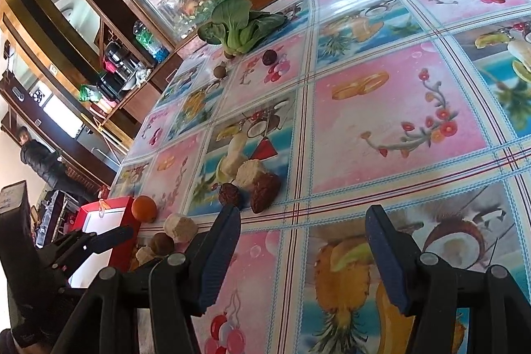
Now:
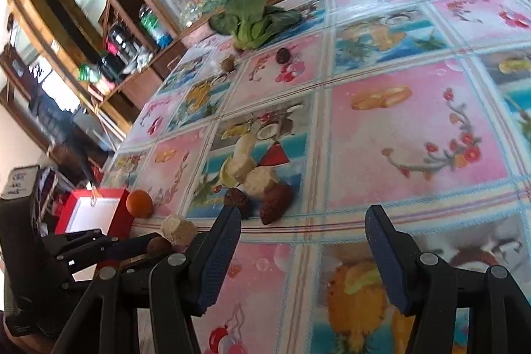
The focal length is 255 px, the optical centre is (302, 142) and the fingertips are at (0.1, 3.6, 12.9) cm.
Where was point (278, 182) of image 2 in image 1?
[266, 173]
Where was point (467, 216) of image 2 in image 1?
[445, 188]
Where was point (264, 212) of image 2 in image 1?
[254, 201]
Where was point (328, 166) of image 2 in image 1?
[311, 154]
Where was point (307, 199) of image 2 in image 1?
[294, 186]
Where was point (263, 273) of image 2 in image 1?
[256, 259]
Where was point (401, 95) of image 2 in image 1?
[379, 81]
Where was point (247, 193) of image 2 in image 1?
[239, 186]
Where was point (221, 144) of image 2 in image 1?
[216, 146]
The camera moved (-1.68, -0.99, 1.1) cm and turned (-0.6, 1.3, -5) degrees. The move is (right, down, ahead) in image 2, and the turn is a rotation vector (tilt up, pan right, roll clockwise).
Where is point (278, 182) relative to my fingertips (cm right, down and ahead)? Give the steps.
Same point in image 1: (266, 173)
Lens distortion: small
Corrected for the turn = (266, 173) rotated by (0.6, -1.3, 5) degrees = (258, 167)
Parallax in x = 258 - 278 = -20 px
Pixels from centre = 258 - 302 = -44 px
Depth = (focal length · move right - pixels from centre · move ahead) / parallax = (255 · (-1.68) - (-44) · 1.1) / (-20) = (-428.4 - (-48.4)) / (-20) = -380 / (-20) = 19.0 cm
Right of the camera = (x - centre x) · depth / focal length = (278 - 302) · 19.0 / 255 = -1.8 cm
Down from the camera = (y - centre y) · depth / focal length = (182 - 142) · 19.0 / 255 = 3.0 cm
Offset = (right, down, depth) - fingertips = (-1.8, 3.0, 19.0) - (0.1, 3.6, 12.9) = (-1.9, -0.6, 6.1) cm
Would the fingertips close on that exact spot? no
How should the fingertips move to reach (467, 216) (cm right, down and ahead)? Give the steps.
Same point in image 1: (445, 188)
Lens distortion: too large to triangulate
Depth ≈ 11.7 cm
Right of the camera ≈ 9.2 cm
Down from the camera ≈ 4.1 cm
Offset = (right, down, depth) - fingertips = (9.2, 4.1, 11.7) - (0.1, 3.6, 12.9) = (9.1, 0.5, -1.2) cm
Would the fingertips close on that exact spot? no
